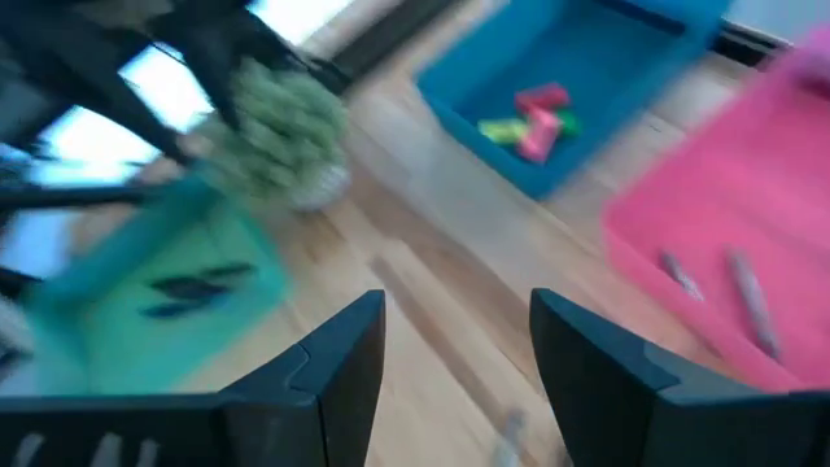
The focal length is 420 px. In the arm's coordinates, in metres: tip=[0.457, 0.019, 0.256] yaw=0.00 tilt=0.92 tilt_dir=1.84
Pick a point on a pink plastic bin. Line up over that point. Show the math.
Pink plastic bin: pixel (735, 195)
Where the gripper would land: (550, 416)
Gap right in the picture ~ 0.178 m
Gap up in the picture ~ 0.170 m
Picture right, in the arm's axes = (cos(yaw), sin(yaw)) = (cos(0.00), sin(0.00)) = (1.000, 0.000)
Picture up, in the arm's axes = (-sin(yaw), cos(yaw)) = (0.000, 1.000)
Move = gap right * picture right + gap up * picture up = 0.178 * (1.000, 0.000) + 0.170 * (0.000, 1.000) = (0.178, 0.170) m
New position = tip + move = (0.457, 0.019) + (0.178, 0.170) = (0.635, 0.189) m
Length of the move = sqrt(0.178**2 + 0.170**2) = 0.246 m
Lined up to begin with (within 0.02 m)? 0.246 >= 0.02, so no
